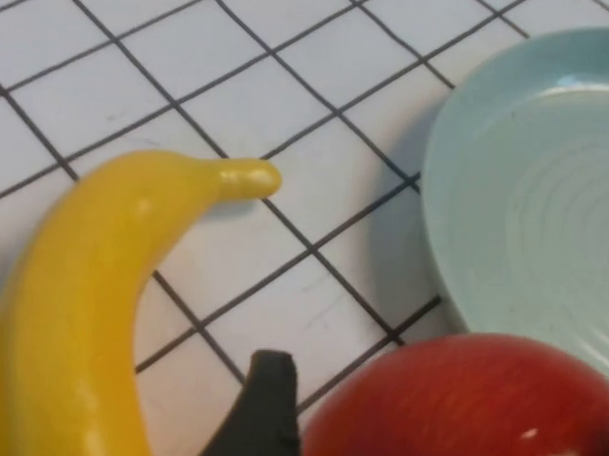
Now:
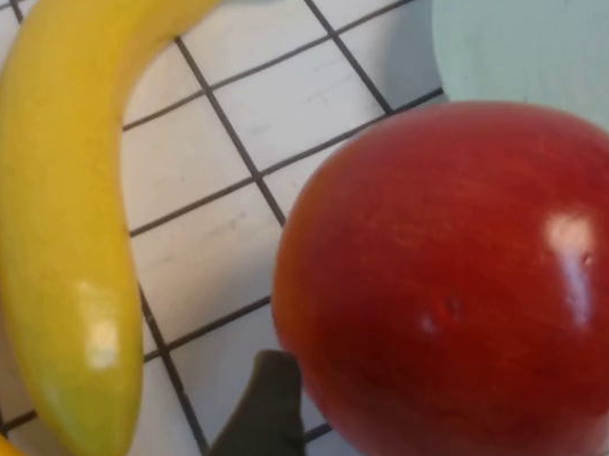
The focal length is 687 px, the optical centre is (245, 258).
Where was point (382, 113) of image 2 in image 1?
[384, 334]
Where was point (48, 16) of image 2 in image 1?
[45, 300]
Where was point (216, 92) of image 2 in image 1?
[209, 328]
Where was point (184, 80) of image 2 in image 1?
[170, 318]
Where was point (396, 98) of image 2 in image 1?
[393, 316]
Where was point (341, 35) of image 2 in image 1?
[321, 249]
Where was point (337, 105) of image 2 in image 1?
[339, 331]
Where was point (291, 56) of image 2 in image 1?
[276, 277]
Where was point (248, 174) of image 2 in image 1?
hidden
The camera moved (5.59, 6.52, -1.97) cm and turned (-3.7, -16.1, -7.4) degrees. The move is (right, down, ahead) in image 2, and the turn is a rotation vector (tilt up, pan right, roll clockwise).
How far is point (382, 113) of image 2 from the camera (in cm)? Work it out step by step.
Same point in image 1: (384, 334)
Lens distortion: small
Corrected for the turn = (384, 334) rotated by (3.7, 16.1, 7.4) degrees = (591, 327)
Disparity in y = 327 − 113 = 214 px
Pixels from centre = 327 − 258 = 69 px
Depth = (focal length × move down − pixels from centre × move ahead) ÷ disparity = (687 × 6.52 − 69 × (-1.97)) ÷ 214 = (4479.24 − (-135.93)) ÷ 214 = 4615.17 ÷ 214 = 21.6 cm
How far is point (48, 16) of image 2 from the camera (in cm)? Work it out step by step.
Same point in image 1: (45, 300)
Lens distortion: small
Corrected for the turn = (45, 300) rotated by (3.7, 16.1, 7.4) degrees = (242, 242)
Disparity in y = 242 − 16 = 226 px
Pixels from centre = 242 − 258 = -16 px
Depth = (focal length × move down − pixels from centre × move ahead) ÷ disparity = (687 × 6.52 − (-16) × (-1.97)) ÷ 226 = (4479.24 − 31.52) ÷ 226 = 4447.72 ÷ 226 = 19.7 cm
